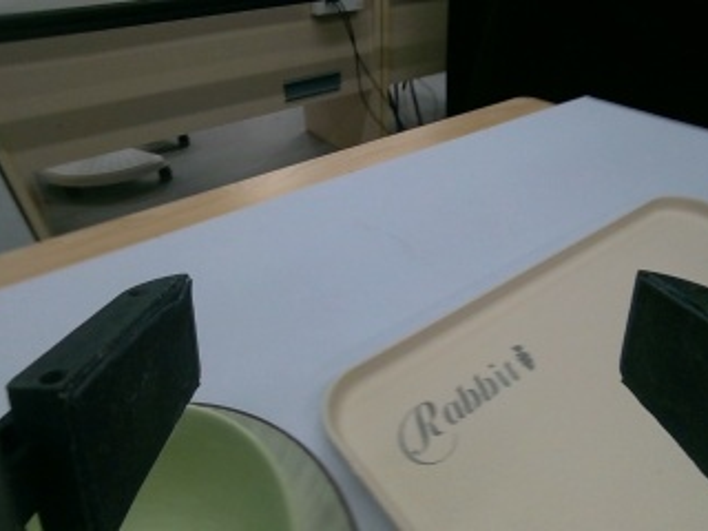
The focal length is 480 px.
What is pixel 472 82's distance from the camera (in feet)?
4.787

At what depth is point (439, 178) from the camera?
0.480 metres

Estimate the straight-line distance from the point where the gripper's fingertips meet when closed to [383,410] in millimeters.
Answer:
160

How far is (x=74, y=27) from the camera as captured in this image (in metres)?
0.876

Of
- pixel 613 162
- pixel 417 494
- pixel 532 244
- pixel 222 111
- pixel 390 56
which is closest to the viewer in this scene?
pixel 417 494

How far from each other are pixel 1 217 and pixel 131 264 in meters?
1.105

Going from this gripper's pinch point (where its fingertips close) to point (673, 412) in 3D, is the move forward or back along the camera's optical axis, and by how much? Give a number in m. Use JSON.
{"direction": "back", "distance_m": 0.032}

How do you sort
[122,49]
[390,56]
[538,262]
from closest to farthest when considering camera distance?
1. [538,262]
2. [122,49]
3. [390,56]

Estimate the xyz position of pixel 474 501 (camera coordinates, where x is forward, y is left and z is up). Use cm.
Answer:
(21.6, -5.5, -10.7)

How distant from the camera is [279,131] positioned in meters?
2.141

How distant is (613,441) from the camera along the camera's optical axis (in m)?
0.237

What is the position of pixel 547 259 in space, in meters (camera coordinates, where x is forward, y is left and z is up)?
(0.342, -0.139, 0.004)

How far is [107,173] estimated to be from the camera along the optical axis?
1641mm

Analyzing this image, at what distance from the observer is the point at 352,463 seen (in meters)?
0.226

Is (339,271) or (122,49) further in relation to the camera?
(122,49)

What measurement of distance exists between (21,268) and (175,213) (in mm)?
139

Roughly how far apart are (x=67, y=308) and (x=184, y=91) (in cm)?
111.6

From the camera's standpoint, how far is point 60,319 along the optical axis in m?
0.328

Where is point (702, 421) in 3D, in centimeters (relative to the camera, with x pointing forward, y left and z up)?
(7.6, -5.6, -2.5)

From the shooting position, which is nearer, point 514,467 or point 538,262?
point 514,467

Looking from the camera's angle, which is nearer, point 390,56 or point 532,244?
point 532,244

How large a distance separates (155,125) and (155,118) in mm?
18

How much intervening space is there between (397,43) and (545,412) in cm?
152.8

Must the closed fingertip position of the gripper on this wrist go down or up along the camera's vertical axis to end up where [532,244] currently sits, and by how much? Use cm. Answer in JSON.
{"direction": "up", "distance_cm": 2.4}

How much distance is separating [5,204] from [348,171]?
3.576 feet

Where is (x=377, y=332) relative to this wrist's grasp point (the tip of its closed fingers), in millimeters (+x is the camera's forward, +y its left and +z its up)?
(195, -4, -36)

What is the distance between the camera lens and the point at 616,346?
0.946 ft
